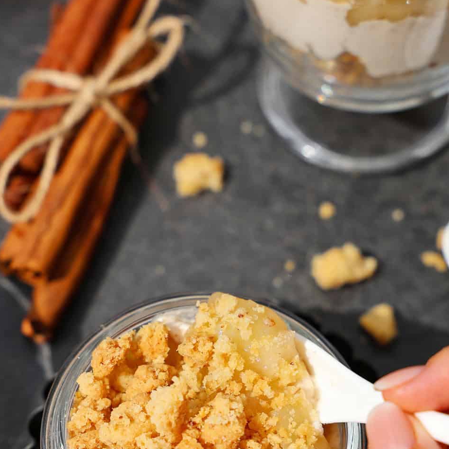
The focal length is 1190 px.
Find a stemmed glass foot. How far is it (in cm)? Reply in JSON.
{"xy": [360, 128], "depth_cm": 34.7}
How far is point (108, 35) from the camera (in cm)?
33.8
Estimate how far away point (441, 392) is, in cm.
25.2
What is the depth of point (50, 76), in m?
0.326
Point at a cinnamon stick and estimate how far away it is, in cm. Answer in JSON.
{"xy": [24, 232], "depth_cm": 31.9}
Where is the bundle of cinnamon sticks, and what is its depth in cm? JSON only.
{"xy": [87, 145], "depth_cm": 32.4}
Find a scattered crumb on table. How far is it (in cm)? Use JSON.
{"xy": [342, 267], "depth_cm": 31.8}
